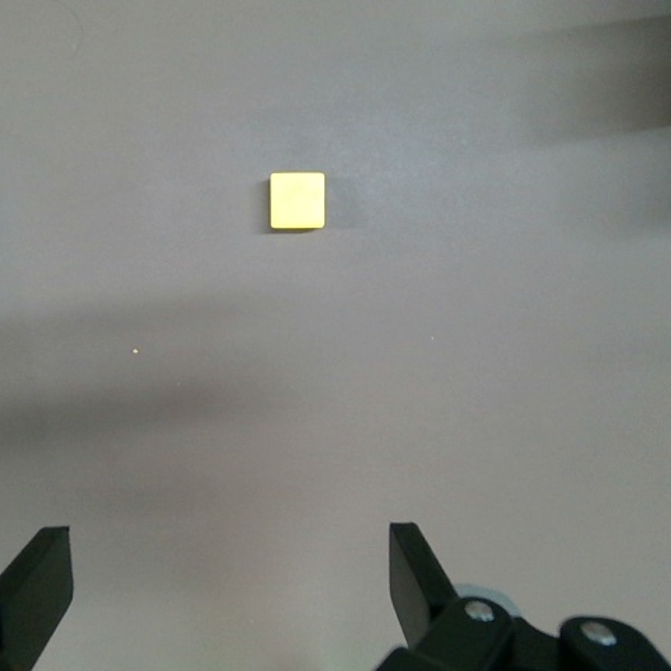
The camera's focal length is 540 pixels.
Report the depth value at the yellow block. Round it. ~50 cm
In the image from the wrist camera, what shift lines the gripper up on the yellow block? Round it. Right: 4 cm, up: 15 cm
